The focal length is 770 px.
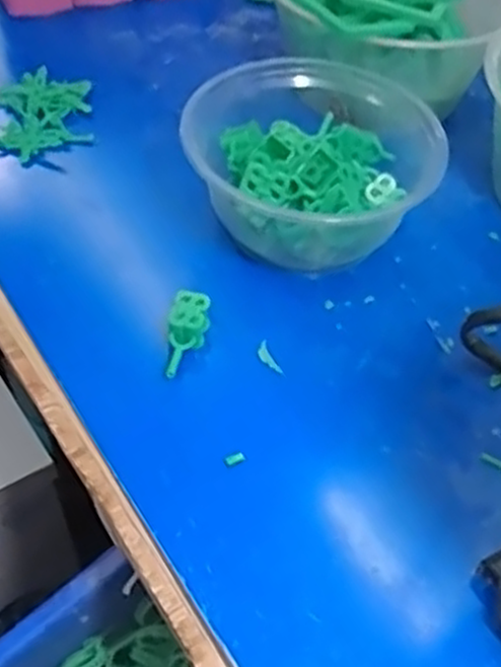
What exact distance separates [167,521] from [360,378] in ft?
0.394

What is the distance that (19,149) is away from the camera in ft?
1.590

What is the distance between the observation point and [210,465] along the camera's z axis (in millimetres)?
342

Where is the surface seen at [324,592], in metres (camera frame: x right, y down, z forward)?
(0.030, 0.106, 0.308)

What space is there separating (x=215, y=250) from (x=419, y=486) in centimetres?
17.8

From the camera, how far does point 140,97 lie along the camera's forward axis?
0.520m

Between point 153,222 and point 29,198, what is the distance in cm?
7.5

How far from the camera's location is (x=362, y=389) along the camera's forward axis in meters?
0.376

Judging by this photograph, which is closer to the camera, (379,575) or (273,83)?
(379,575)

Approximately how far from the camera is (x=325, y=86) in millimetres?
455

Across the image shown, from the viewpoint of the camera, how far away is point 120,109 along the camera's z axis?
0.509m

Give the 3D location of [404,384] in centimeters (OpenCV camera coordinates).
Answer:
(7.7, 2.6, 38.1)

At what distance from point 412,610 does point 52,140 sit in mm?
345

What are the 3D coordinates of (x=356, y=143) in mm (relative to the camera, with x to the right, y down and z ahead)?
(61, -107, 447)

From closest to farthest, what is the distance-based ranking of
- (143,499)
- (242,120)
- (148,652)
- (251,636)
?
(251,636) < (143,499) < (148,652) < (242,120)

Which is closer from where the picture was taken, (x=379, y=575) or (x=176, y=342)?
(x=379, y=575)

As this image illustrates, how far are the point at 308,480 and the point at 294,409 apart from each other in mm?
39

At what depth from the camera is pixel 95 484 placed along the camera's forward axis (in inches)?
13.42

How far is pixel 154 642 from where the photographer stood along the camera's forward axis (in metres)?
0.404

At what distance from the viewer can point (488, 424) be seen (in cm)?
36.4

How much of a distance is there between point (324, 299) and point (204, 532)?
148mm

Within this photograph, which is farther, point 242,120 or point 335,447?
point 242,120

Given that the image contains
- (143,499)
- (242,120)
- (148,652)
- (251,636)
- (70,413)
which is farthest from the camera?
(242,120)
